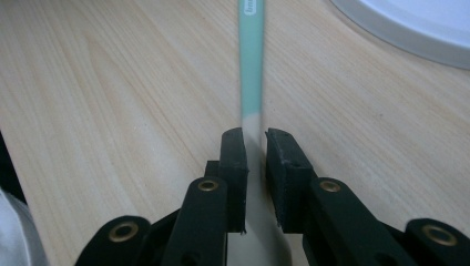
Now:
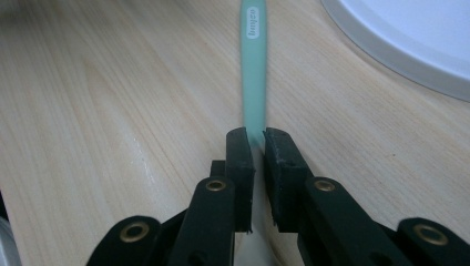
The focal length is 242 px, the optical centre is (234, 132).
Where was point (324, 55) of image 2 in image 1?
[316, 27]
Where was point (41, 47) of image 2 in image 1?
[43, 24]
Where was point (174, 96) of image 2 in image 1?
[174, 67]
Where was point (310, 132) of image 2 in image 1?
[304, 97]
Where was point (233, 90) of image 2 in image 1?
[230, 60]
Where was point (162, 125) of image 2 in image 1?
[163, 94]
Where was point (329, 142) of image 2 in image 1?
[322, 105]
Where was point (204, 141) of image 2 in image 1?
[204, 107]
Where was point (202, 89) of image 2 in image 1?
[201, 60]
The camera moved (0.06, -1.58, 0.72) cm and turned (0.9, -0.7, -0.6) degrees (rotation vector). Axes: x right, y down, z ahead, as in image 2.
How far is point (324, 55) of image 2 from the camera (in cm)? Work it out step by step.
Same point in image 1: (316, 27)
Lens distortion: small
Corrected for the turn = (316, 27) rotated by (-0.9, 0.7, 0.6) degrees = (320, 32)
Shift in y = 32 - 55 = -23 px
Pixels from centre = 32 - 132 = -100 px
Depth = (focal length * move down - pixels from centre * move ahead) / shift = (242 * (-1.58) - (-100) * 0.72) / (-23) = (-382.36 - (-72)) / (-23) = -310.36 / (-23) = 13.5 cm
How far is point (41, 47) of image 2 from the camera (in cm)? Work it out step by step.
Same point in image 1: (43, 24)
Lens distortion: small
Corrected for the turn = (43, 24) rotated by (-0.9, 0.7, 0.6) degrees = (50, 28)
Shift in y = 28 - 47 = -19 px
Pixels from centre = 28 - 132 = -104 px
Depth = (focal length * move down - pixels from centre * move ahead) / shift = (242 * (-1.58) - (-104) * 0.72) / (-19) = (-382.36 - (-74.88)) / (-19) = -307.48 / (-19) = 16.2 cm
